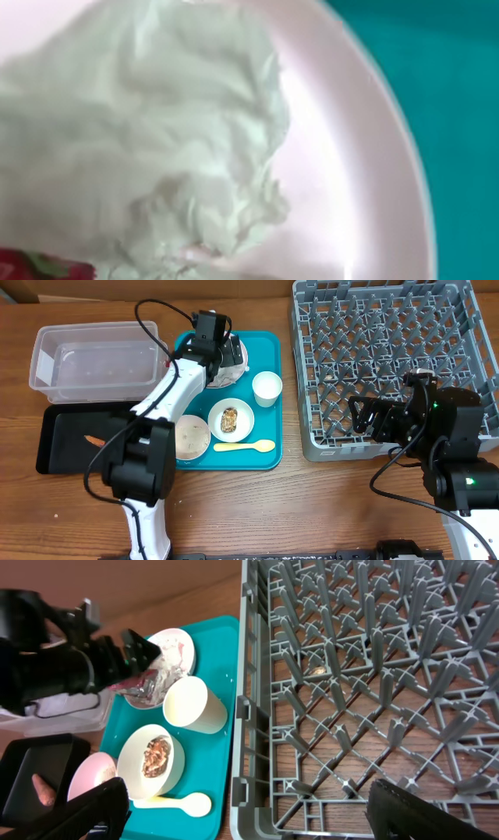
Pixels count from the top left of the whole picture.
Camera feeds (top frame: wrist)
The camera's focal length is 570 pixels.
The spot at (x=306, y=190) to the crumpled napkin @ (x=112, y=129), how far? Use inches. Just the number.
2.4
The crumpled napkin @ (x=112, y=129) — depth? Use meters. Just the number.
0.162
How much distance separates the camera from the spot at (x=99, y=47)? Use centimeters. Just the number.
16.0
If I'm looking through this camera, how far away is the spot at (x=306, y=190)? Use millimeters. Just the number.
175
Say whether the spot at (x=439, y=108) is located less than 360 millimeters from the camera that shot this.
yes
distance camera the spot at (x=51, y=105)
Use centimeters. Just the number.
15.7
